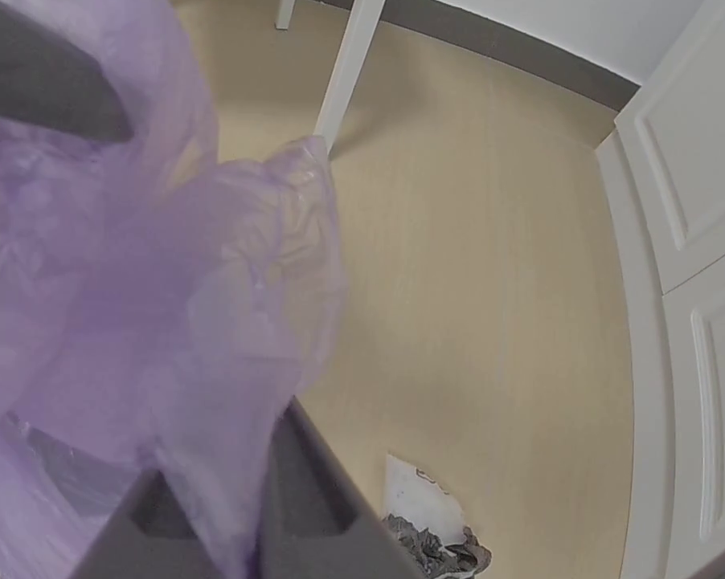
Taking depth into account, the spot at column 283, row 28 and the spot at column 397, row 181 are 0.42 meters apart.
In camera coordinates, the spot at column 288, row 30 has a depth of 0.74 meters.
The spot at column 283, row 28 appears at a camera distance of 0.74 meters.
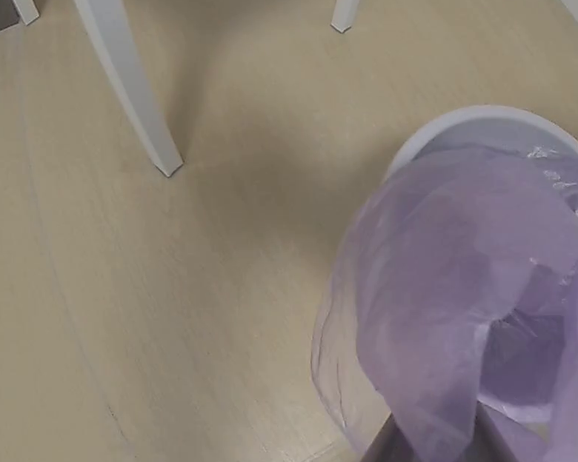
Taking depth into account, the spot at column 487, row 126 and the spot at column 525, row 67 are 0.47 meters apart.
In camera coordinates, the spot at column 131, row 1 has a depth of 0.55 meters.
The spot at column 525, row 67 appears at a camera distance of 0.57 meters.
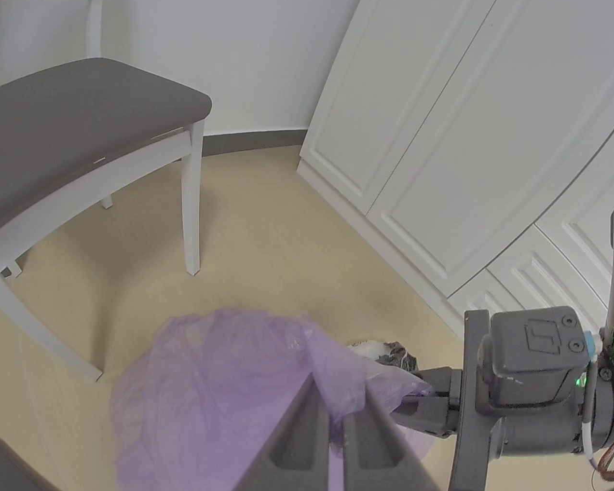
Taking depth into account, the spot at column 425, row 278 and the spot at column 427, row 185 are 0.31 meters apart.
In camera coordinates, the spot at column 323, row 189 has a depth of 1.00 meters.
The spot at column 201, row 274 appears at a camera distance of 0.63 meters.
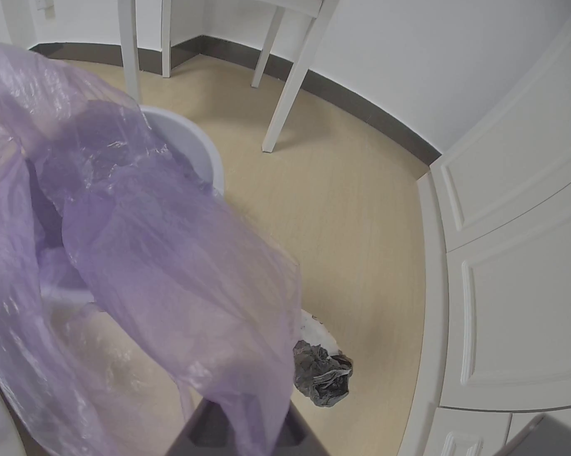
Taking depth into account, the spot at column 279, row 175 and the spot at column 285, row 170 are 0.03 meters apart.
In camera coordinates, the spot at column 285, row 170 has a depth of 0.58 meters.
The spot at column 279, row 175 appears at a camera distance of 0.56 meters.
